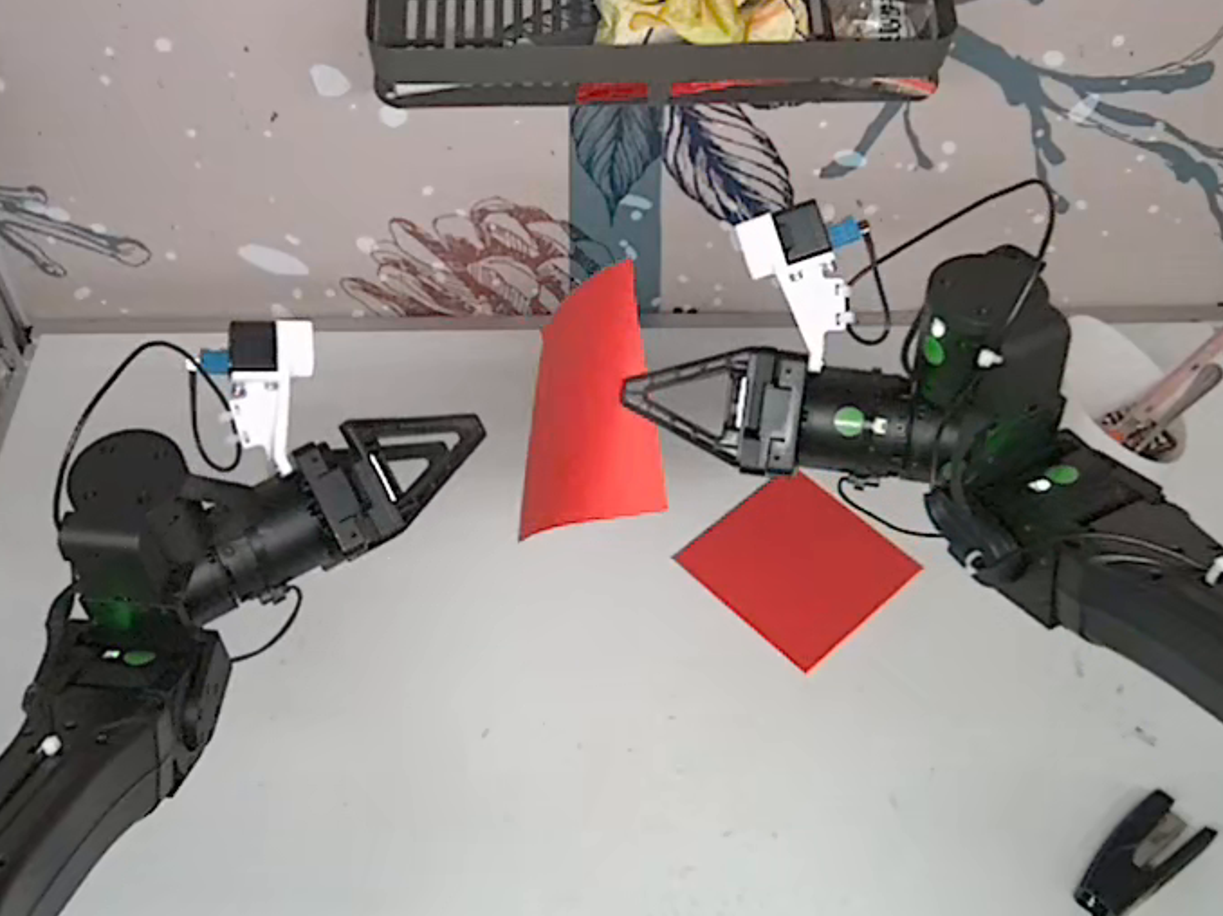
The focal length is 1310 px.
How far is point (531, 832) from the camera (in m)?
0.912
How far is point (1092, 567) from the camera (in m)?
0.593
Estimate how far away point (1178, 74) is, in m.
1.122
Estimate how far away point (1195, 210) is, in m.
1.227
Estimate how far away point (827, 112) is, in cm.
114.0
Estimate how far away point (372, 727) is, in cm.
95.7
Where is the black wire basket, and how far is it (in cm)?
(466, 9), 95.6 cm
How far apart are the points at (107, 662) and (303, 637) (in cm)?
11.1
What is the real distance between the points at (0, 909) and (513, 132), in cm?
81.3
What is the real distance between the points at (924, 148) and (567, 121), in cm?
32.1
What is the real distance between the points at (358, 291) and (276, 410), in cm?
55.0
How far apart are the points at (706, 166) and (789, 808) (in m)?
0.564
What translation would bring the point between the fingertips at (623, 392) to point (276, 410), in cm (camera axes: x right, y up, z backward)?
-19.2, -1.0, 1.0
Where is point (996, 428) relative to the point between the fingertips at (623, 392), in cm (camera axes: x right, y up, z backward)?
17.7, -2.0, 10.0
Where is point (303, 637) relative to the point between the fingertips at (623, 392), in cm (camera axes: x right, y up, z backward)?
-17.8, -13.7, 0.6
